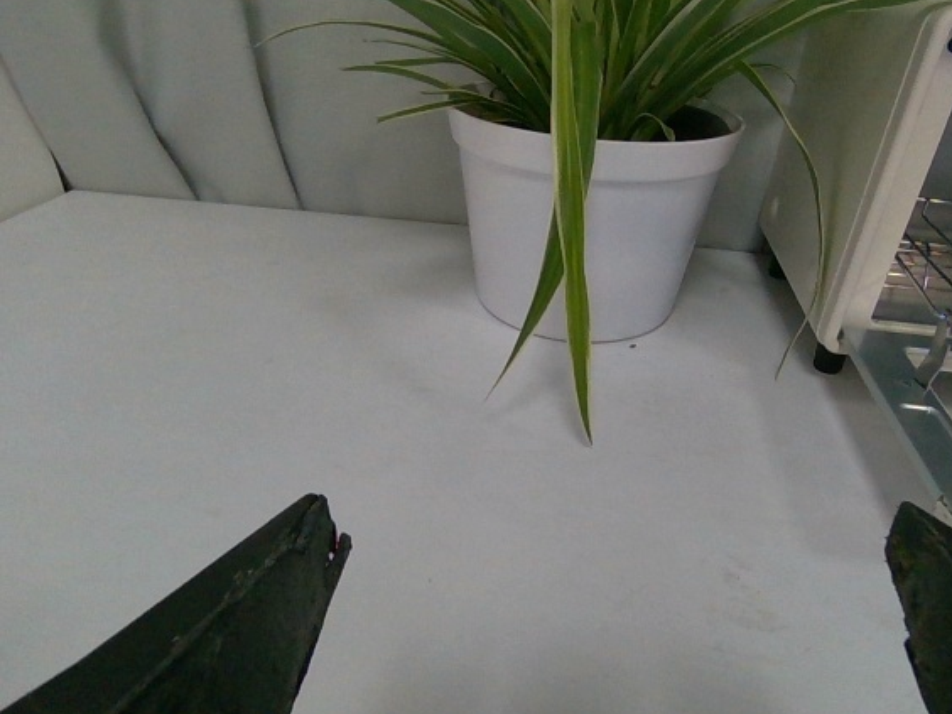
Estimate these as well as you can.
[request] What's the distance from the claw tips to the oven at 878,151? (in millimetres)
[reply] 317 mm
